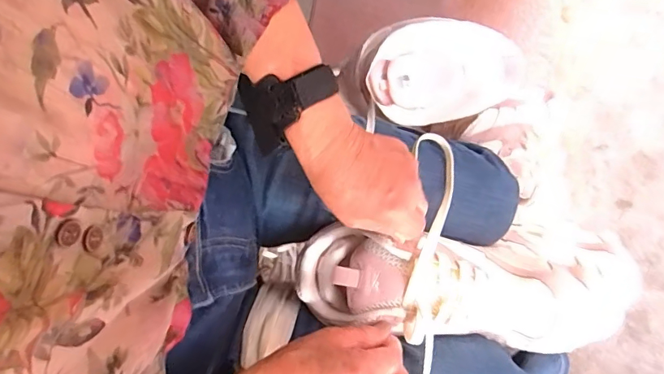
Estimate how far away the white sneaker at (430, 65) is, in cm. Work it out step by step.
Opposite edges: (364, 85), (522, 53)
Real size across the line of sight ≈ 24.4 cm
Size in pixels = √((522 - 364)² + (85 - 53)²) = 161 px
Focal length ≈ 460 px
Depth = focal length · real size / size in pixels = 460 · 24.4 / 161 = 69.7 cm
